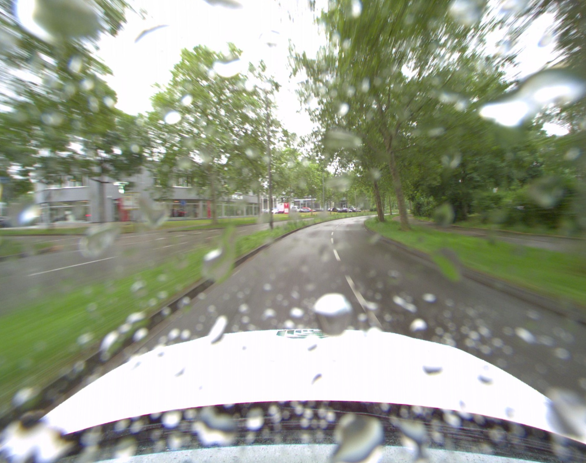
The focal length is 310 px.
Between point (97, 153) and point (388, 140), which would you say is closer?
point (388, 140)

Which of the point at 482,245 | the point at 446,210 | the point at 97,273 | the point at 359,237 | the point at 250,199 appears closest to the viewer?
the point at 97,273

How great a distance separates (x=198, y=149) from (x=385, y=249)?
2688 cm

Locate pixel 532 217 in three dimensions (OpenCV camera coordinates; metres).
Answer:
(15.07, -0.89, 19.29)

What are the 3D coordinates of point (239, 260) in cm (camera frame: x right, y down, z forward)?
(-161, 85, 943)

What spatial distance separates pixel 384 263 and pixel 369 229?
16.5 metres

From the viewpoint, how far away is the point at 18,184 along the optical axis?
3337 cm

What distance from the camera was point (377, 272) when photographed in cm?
786

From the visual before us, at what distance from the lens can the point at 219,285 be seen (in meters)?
6.39

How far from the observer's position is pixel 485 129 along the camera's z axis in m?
13.5

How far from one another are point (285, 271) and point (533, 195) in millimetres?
17237

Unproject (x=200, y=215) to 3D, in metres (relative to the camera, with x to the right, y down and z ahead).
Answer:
(-14.35, -2.54, 48.46)

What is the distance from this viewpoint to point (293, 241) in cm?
1607

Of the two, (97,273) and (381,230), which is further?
(381,230)

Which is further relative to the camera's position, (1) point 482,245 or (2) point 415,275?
(1) point 482,245

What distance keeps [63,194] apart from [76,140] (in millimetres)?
19600

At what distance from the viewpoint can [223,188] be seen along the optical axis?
4131cm

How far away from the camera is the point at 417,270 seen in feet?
26.4

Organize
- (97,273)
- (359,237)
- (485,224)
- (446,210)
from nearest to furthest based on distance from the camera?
(97,273)
(359,237)
(485,224)
(446,210)

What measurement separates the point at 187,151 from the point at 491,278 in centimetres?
3032

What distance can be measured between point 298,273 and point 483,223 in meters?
22.0

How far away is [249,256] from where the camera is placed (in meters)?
10.5

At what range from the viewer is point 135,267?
21.4 ft
